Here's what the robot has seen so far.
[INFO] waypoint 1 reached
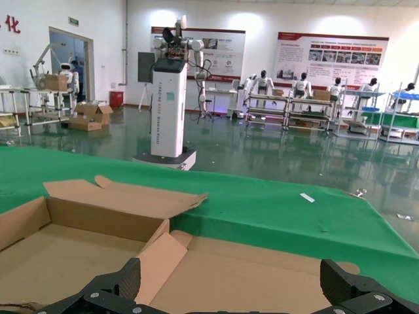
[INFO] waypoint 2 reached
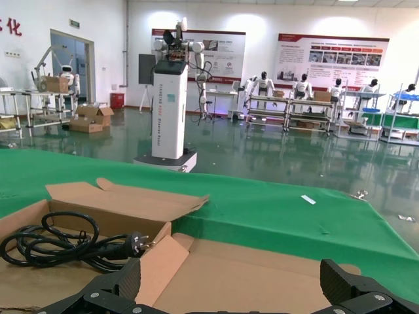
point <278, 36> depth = 5.9 m
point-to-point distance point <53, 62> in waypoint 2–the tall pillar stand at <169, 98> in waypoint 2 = 4.1 m
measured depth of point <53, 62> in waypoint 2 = 5.1 m
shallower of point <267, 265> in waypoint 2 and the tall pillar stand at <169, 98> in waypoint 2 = point <267, 265> in waypoint 2
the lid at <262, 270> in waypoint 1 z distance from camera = 0.4 m
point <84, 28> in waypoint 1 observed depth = 5.7 m
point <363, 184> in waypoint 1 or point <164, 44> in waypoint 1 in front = point <164, 44> in waypoint 1
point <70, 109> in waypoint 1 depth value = 5.1 m
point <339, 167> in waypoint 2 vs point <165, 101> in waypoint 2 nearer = point <165, 101> in waypoint 2
